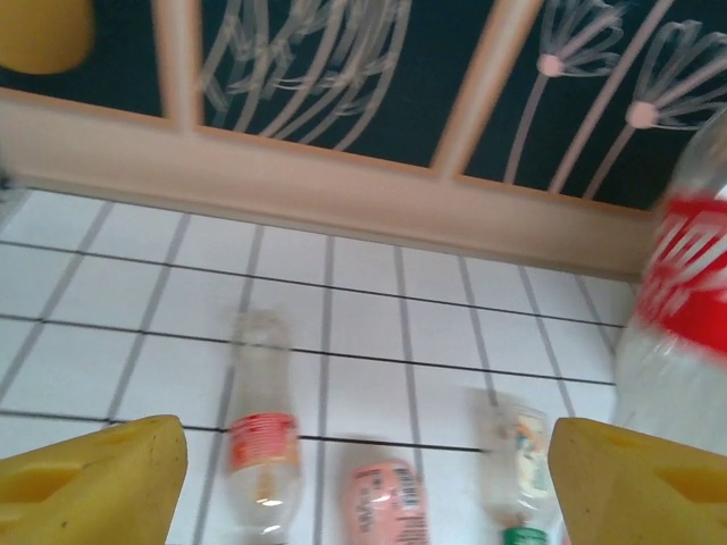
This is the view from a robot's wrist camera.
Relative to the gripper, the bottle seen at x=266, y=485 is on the left.
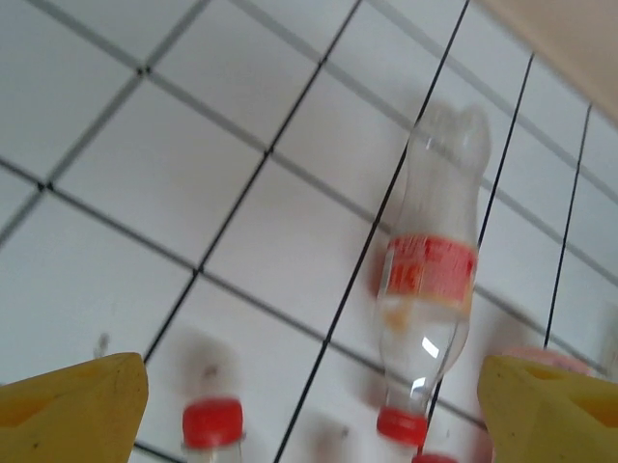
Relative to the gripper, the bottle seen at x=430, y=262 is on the right.
